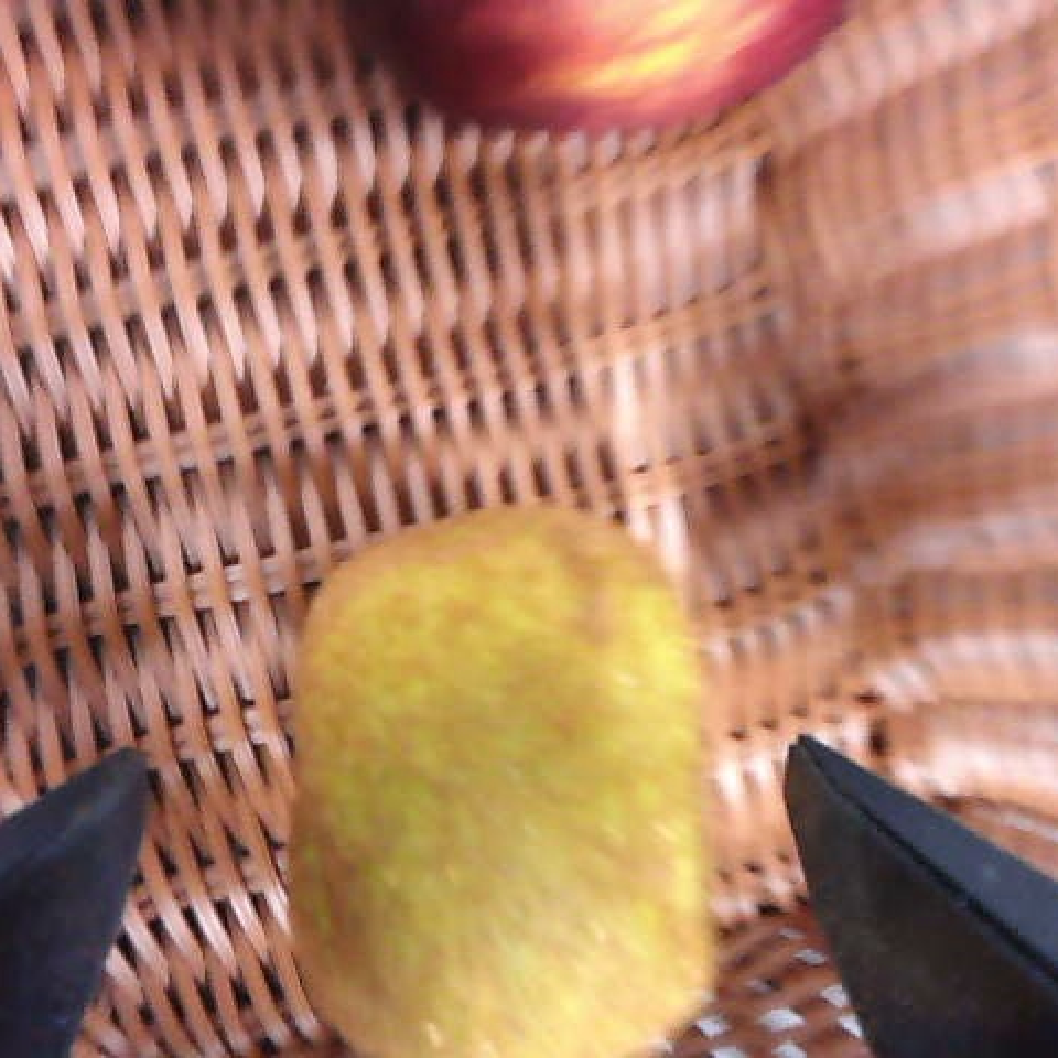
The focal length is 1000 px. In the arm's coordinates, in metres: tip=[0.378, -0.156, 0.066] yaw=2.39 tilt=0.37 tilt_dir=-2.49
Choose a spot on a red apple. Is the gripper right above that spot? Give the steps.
Red apple: at (598, 45)
Spot straight below the gripper: (479, 770)
Offset right in the image ≈ 0.013 m
Offset up in the image ≈ 0.082 m
Image right, in the arm's axes = (cos(yaw), sin(yaw)) = (cos(2.39), sin(2.39)) = (-0.731, 0.683)
Image up, in the arm's axes = (-sin(yaw), cos(yaw)) = (-0.683, -0.731)
Move = offset right × image right + offset up × image up = 0.013 × (-0.731, 0.683) + 0.082 × (-0.683, -0.731) = (-0.066, -0.051) m
Goal = tip + move = (0.378, -0.156) + (-0.066, -0.051) = (0.312, -0.207) m
Length of the move = √((-0.066)² + (-0.051)²) = 0.083 m
Lined up (within 0.02 m)? 0.083 ≥ 0.02, so no
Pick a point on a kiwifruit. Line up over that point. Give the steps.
Kiwifruit: at (499, 772)
Spot straight below the gripper: (479, 770)
Offset right in the image ≈ 0.001 m
Offset up in the image ≈ 0.004 m
Image right, in the arm's axes = (cos(yaw), sin(yaw)) = (cos(2.39), sin(2.39)) = (-0.731, 0.683)
Image up, in the arm's axes = (-sin(yaw), cos(yaw)) = (-0.683, -0.731)
Move = offset right × image right + offset up × image up = 0.001 × (-0.731, 0.683) + 0.004 × (-0.683, -0.731) = (-0.003, -0.002) m
Goal = tip + move = (0.378, -0.156) + (-0.003, -0.002) = (0.375, -0.158) m
Length of the move = √((-0.003)² + (-0.002)²) = 0.004 m
Already lined up (within 0.02 m)? 0.004 < 0.02, so yes
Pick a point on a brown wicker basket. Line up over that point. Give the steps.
Brown wicker basket: at (80, 331)
Spot straight below the gripper: (479, 770)
Offset right in the image ≈ -0.055 m
Offset up in the image ≈ 0.059 m
Image right, in the arm's axes = (cos(yaw), sin(yaw)) = (cos(2.39), sin(2.39)) = (-0.731, 0.683)
Image up, in the arm's axes = (-sin(yaw), cos(yaw)) = (-0.683, -0.731)
Move = offset right × image right + offset up × image up = -0.055 × (-0.731, 0.683) + 0.059 × (-0.683, -0.731) = (0.000, -0.081) m
Goal = tip + move = (0.378, -0.156) + (0.000, -0.081) = (0.378, -0.237) m
Length of the move = √(0.000² + (-0.081)²) = 0.081 m
Already lined up (within 0.02 m)? 0.081 ≥ 0.02, so no
